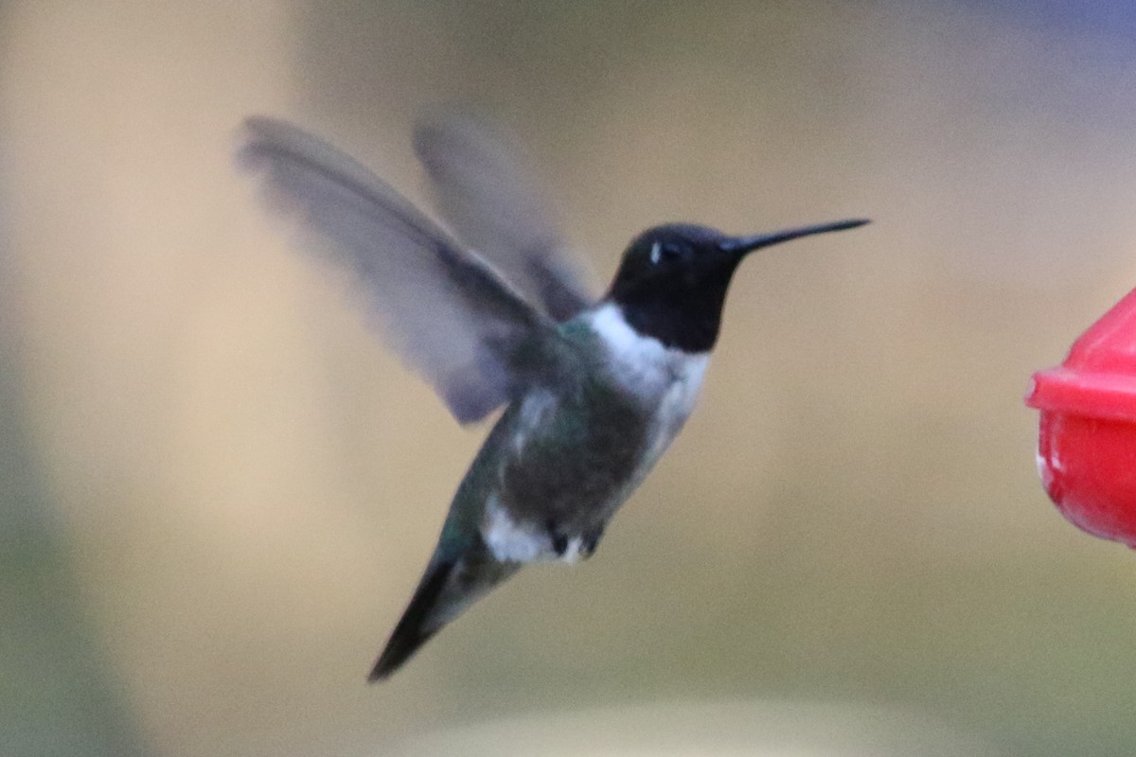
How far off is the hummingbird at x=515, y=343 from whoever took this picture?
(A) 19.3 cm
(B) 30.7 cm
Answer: (A)
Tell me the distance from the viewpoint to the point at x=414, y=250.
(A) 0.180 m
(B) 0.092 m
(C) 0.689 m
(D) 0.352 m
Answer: (A)
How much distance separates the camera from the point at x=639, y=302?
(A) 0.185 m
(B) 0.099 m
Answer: (A)
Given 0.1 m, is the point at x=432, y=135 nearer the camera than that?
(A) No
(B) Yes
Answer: (A)
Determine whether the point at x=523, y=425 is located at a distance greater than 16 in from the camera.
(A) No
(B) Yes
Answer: (A)
